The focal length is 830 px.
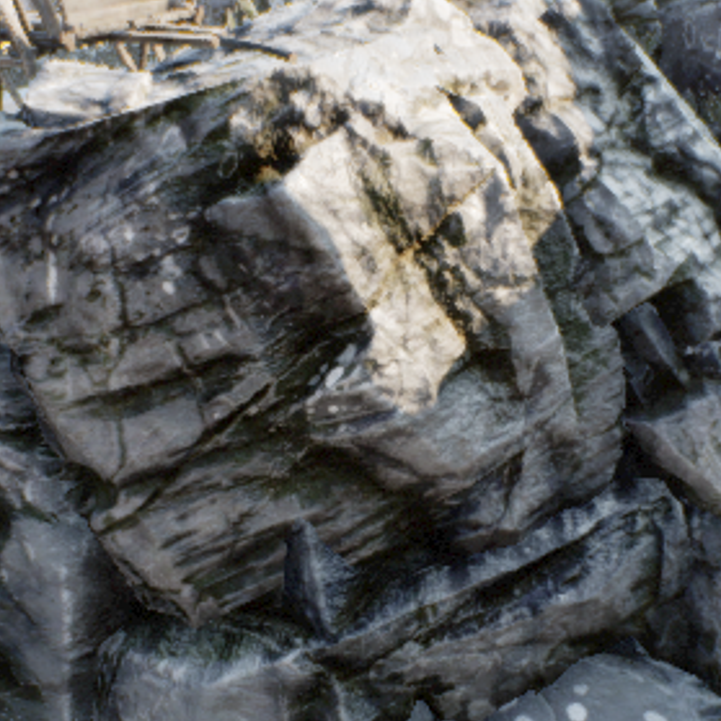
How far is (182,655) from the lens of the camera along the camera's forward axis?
7.11 meters

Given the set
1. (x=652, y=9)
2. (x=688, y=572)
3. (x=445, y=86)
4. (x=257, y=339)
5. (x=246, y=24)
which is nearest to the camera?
(x=257, y=339)

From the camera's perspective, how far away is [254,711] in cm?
712

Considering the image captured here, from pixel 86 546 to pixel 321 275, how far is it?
3.08 m

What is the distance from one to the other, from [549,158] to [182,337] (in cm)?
360

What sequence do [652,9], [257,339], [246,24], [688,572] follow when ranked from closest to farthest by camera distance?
[257,339] → [246,24] → [688,572] → [652,9]

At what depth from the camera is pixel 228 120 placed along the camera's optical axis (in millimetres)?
5875

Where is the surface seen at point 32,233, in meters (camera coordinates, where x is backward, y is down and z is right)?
(-6.11, -0.88, -2.33)

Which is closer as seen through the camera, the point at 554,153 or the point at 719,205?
the point at 554,153

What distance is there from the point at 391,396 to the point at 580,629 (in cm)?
333

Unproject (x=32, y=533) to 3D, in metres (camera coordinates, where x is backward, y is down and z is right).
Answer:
(-6.82, 1.45, -2.70)

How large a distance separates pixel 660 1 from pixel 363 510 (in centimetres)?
749

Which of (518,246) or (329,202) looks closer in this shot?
(329,202)

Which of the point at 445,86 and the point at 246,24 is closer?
the point at 445,86

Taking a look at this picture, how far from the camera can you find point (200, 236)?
239 inches

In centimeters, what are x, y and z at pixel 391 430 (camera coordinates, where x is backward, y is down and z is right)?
(-670, 59, 26)

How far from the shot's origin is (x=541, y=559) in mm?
7692

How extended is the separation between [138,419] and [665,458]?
4.92 m

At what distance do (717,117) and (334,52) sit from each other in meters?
5.13

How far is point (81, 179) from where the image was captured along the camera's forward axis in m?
6.04

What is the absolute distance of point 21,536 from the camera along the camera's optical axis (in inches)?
270

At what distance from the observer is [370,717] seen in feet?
24.6

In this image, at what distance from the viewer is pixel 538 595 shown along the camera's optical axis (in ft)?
25.2
